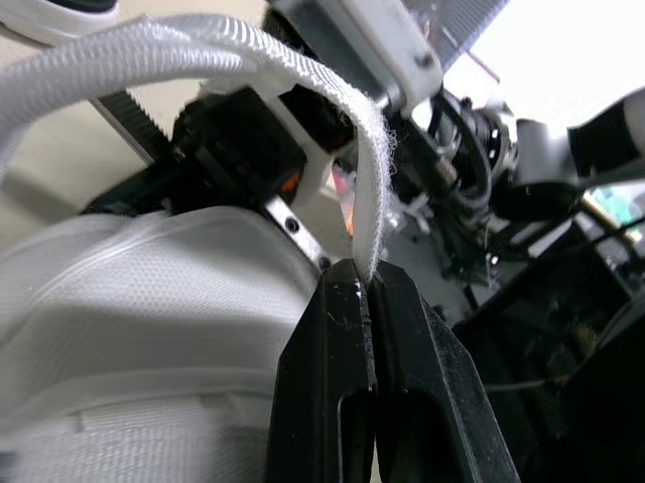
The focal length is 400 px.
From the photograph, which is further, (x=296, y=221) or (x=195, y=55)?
(x=296, y=221)

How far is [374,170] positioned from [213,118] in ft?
0.224

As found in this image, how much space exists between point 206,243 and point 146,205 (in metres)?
0.038

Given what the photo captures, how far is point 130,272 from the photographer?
0.281 ft

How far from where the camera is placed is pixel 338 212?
291 mm

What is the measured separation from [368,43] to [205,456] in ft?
0.323

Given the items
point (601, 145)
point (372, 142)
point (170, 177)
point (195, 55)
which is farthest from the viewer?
point (601, 145)

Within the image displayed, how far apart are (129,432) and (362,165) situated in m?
0.069

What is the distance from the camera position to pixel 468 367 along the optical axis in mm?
63

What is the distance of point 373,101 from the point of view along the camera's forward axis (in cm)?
10.0

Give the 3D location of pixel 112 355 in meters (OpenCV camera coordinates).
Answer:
(-0.042, 0.023, 0.077)

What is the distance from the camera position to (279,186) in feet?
0.444

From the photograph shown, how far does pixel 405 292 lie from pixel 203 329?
0.046 metres

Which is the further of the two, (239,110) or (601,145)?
(601,145)

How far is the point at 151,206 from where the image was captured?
12.9 cm

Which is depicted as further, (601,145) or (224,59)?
(601,145)

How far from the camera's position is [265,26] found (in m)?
0.103

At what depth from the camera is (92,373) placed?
0.244ft

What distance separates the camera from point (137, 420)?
0.234ft

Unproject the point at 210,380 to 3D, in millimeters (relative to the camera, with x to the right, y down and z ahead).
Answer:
(-24, 30, 84)

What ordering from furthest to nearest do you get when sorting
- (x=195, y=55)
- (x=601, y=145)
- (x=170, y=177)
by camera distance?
(x=601, y=145)
(x=170, y=177)
(x=195, y=55)

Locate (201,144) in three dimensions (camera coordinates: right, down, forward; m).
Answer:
(-0.040, -0.031, 0.127)
